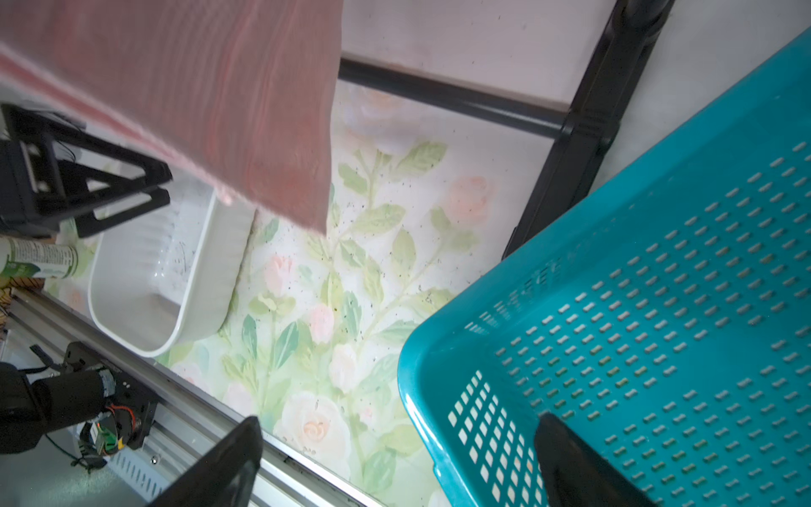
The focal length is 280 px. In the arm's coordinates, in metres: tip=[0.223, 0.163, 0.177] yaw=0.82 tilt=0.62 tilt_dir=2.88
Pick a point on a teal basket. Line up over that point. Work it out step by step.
Teal basket: at (638, 326)
Where the gripper would land: (448, 358)
Gap right in the image ≈ 0.134 m
Gap up in the image ≈ 0.017 m
Image right, in the arm's axes = (cos(yaw), sin(yaw)) = (cos(0.82), sin(0.82)) = (0.682, 0.731)
Image up, in the arm's axes = (-sin(yaw), cos(yaw)) = (-0.731, 0.682)
Move = gap right * image right + gap up * image up = 0.134 * (0.682, 0.731) + 0.017 * (-0.731, 0.682) = (0.079, 0.110) m
Goal = tip + move = (0.223, 0.163) + (0.079, 0.110) = (0.302, 0.273) m
Distance to move = sqrt(0.079^2 + 0.110^2) = 0.135 m
Lined up before the move (within 0.02 m)? 0.135 >= 0.02, so no
